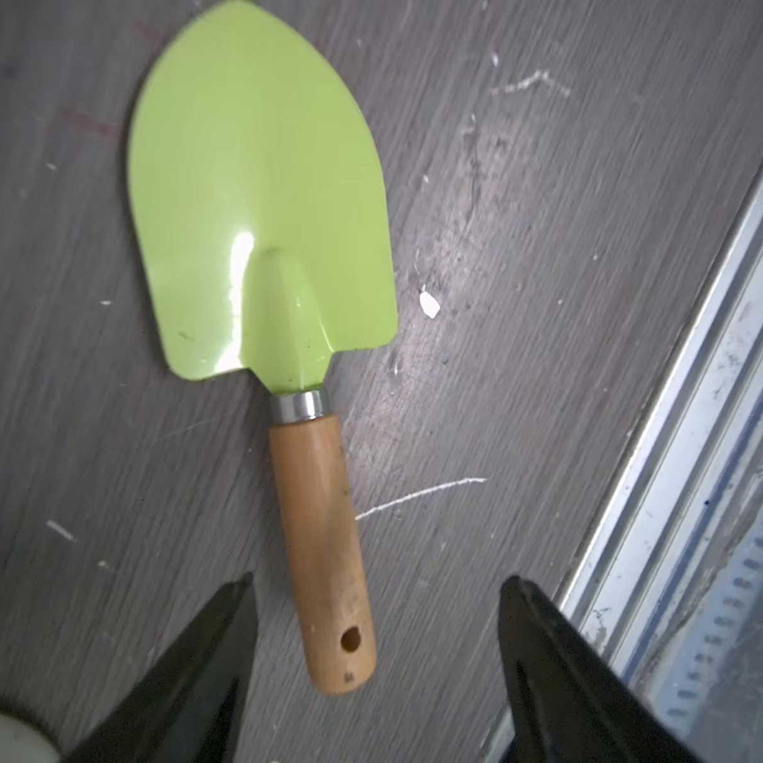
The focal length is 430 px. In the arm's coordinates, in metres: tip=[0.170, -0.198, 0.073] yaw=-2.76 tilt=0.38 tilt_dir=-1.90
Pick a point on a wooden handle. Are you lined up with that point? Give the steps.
Wooden handle: at (305, 446)
Going straight down, the gripper lands at: (339, 522)
Gap right in the image ~ -0.009 m
Gap up in the image ~ 0.022 m
Image right, in the arm's axes = (cos(yaw), sin(yaw)) = (cos(-2.76), sin(-2.76)) = (-0.928, -0.372)
Image up, in the arm's axes = (-sin(yaw), cos(yaw)) = (0.372, -0.928)
Move = gap right * image right + gap up * image up = -0.009 * (-0.928, -0.372) + 0.022 * (0.372, -0.928) = (0.017, -0.017) m
New position = tip + move = (0.170, -0.198) + (0.017, -0.017) = (0.187, -0.215) m
Length of the move = sqrt(0.017**2 + (-0.017)**2) = 0.024 m
Lined up (within 0.02 m)? 0.024 >= 0.02, so no
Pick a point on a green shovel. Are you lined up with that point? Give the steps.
Green shovel: at (254, 163)
Going straight down, the gripper lands at: (339, 522)
Gap right in the image ~ -0.020 m
Gap up in the image ~ 0.098 m
Image right, in the arm's axes = (cos(yaw), sin(yaw)) = (cos(-2.76), sin(-2.76)) = (-0.928, -0.372)
Image up, in the arm's axes = (-sin(yaw), cos(yaw)) = (0.372, -0.928)
Move = gap right * image right + gap up * image up = -0.020 * (-0.928, -0.372) + 0.098 * (0.372, -0.928) = (0.055, -0.084) m
New position = tip + move = (0.170, -0.198) + (0.055, -0.084) = (0.225, -0.282) m
Length of the move = sqrt(0.055**2 + (-0.084)**2) = 0.100 m
Lined up (within 0.02 m)? 0.100 >= 0.02, so no
